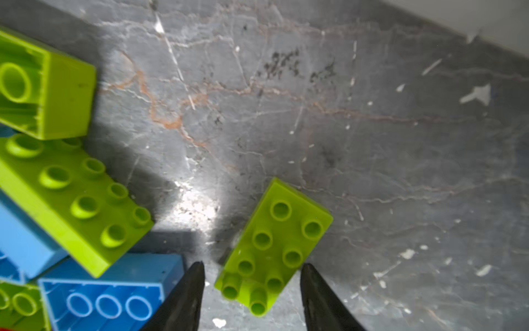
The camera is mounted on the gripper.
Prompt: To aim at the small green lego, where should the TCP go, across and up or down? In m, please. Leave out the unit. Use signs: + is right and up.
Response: 0.011, 0.017

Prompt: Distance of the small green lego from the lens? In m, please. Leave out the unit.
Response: 0.087

